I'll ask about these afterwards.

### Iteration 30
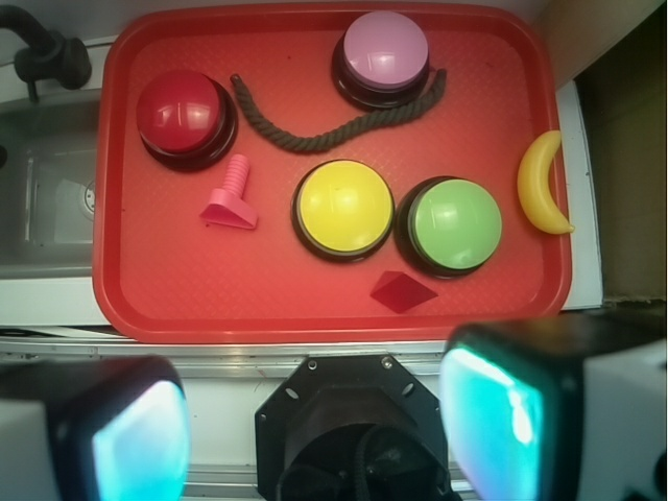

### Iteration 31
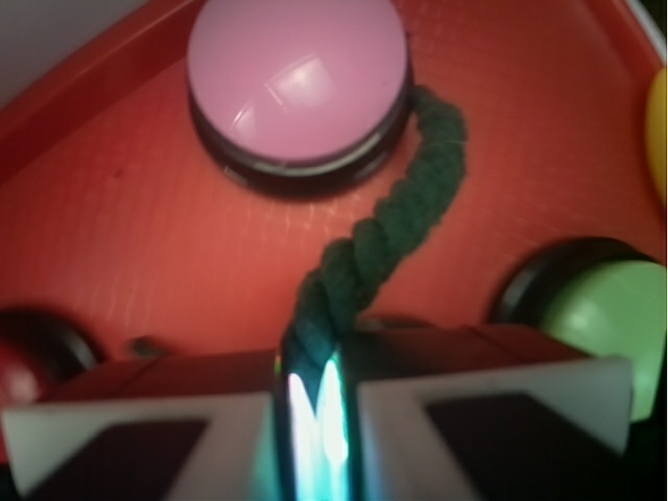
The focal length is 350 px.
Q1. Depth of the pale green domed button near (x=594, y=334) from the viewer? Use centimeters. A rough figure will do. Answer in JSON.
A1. {"value_cm": 11}

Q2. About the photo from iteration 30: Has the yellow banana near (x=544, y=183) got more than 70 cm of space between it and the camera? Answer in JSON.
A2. {"value": false}

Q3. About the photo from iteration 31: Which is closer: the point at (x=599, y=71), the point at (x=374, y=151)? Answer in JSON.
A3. {"value": "point at (x=374, y=151)"}

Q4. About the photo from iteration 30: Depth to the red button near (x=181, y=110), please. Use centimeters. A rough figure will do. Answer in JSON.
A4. {"value_cm": 27}

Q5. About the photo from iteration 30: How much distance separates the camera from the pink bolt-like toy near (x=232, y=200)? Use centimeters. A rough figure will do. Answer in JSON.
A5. {"value_cm": 27}

